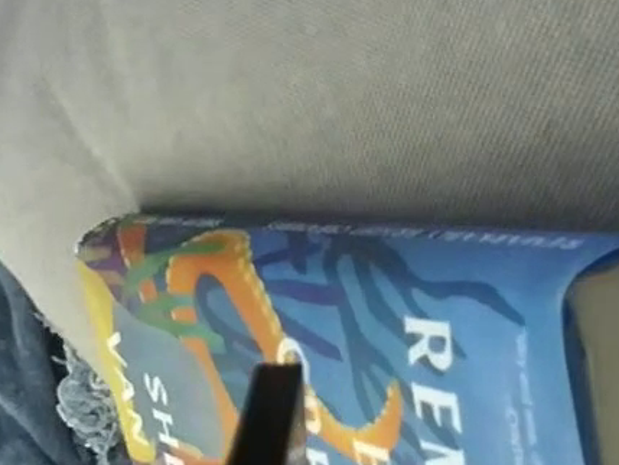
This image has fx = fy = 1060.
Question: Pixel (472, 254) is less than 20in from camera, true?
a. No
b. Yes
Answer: b

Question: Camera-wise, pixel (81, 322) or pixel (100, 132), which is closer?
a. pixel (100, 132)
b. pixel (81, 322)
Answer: a

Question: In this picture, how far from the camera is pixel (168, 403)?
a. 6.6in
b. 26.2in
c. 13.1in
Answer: c

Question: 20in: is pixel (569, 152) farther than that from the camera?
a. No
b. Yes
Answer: a

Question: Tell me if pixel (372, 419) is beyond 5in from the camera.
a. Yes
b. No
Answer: a

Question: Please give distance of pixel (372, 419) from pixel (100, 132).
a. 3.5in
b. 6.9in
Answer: b

